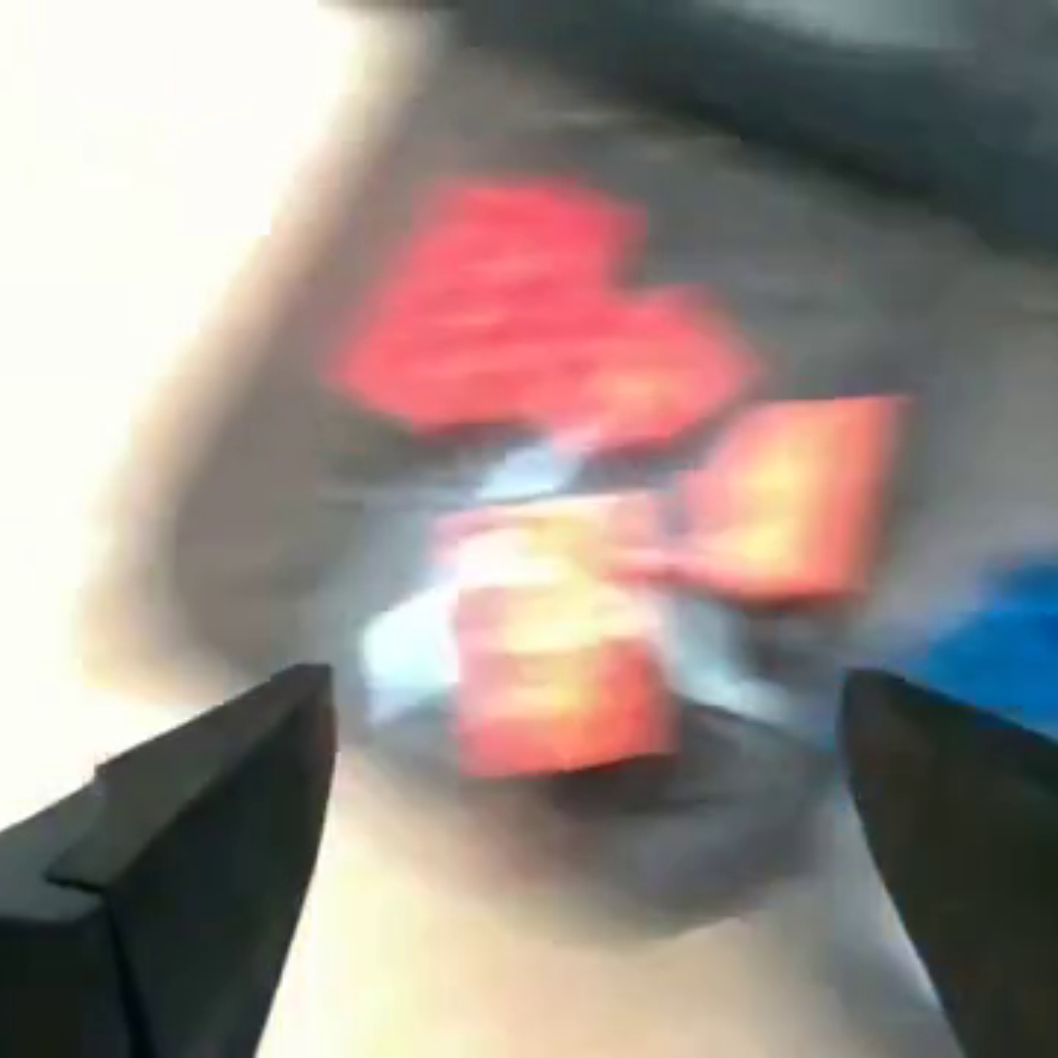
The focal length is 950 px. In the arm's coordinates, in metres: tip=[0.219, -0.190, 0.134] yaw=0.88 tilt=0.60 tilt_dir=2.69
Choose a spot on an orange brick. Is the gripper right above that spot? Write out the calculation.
Orange brick: at (559, 662)
Going straight down, the gripper lands at: (639, 724)
Offset right in the image ≈ -0.020 m
Offset up in the image ≈ 0.015 m
Image right, in the arm's axes = (cos(yaw), sin(yaw)) = (cos(0.88), sin(0.88)) = (0.637, 0.771)
Image up, in the arm's axes = (-sin(yaw), cos(yaw)) = (-0.771, 0.637)
Move = offset right × image right + offset up × image up = -0.020 × (0.637, 0.771) + 0.015 × (-0.771, 0.637) = (-0.024, -0.006) m
Target = tip + move = (0.219, -0.190) + (-0.024, -0.006) = (0.195, -0.196) m
Distance to move = √((-0.024)² + (-0.006)²) = 0.025 m
Lined up (within 0.02 m)? 0.025 ≥ 0.02, so no
